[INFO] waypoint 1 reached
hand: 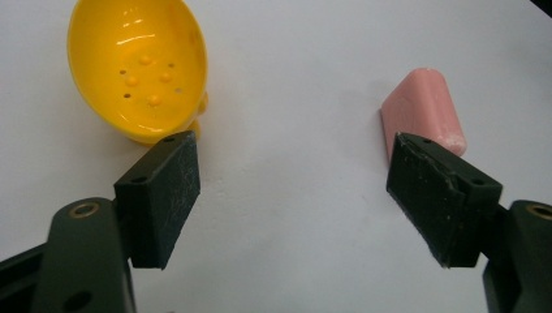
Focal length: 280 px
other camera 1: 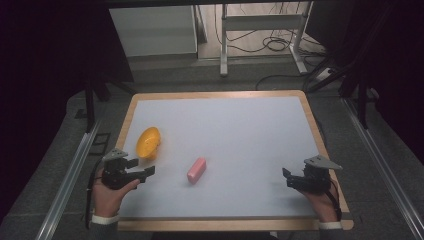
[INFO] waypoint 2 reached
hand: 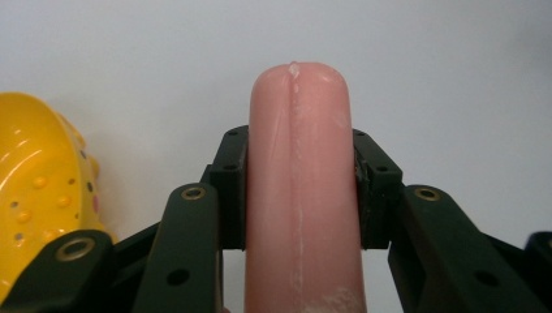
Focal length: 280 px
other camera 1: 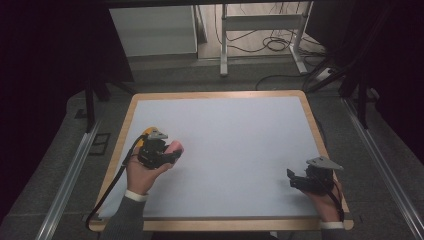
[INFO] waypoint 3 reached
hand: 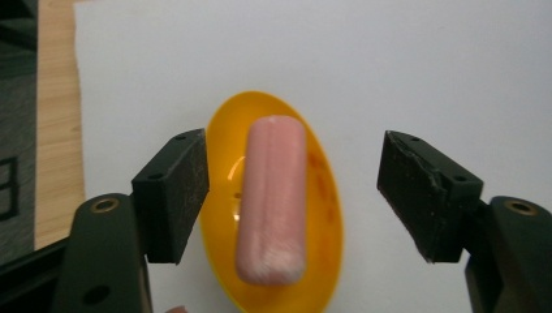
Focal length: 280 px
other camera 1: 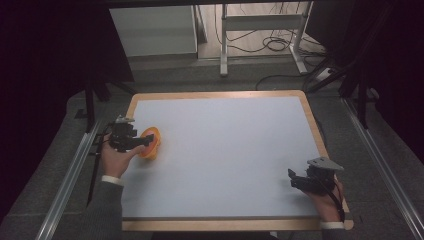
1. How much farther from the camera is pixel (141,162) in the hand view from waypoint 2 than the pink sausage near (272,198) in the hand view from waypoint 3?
0.098m.
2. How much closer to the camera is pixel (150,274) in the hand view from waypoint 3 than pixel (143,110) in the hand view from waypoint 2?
0.057m.
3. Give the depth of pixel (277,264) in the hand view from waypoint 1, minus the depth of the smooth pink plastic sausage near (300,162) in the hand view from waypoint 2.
0.093m.
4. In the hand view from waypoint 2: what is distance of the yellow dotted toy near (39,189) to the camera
About 0.171m.
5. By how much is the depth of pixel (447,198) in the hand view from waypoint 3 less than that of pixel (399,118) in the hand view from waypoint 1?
0.148m.
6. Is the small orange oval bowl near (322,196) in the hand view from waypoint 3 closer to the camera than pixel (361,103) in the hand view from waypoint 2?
Yes.
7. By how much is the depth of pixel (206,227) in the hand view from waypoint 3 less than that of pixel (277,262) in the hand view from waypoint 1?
0.032m.
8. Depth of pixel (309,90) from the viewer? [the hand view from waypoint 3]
About 0.247m.
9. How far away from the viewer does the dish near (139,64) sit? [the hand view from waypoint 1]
About 0.192m.
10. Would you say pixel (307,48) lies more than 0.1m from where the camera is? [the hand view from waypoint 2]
Yes.
